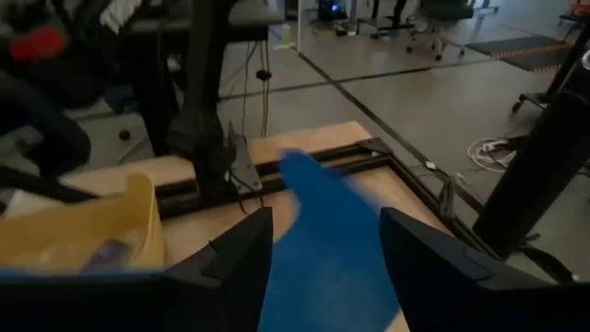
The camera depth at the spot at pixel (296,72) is 3186 millimetres.
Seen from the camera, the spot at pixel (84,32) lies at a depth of 270 millimetres.
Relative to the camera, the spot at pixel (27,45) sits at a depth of 240 millimetres.
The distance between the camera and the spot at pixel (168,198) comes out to 539 millimetres.
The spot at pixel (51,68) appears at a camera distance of 248 millimetres.
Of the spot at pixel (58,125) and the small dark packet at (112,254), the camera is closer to the spot at pixel (58,125).
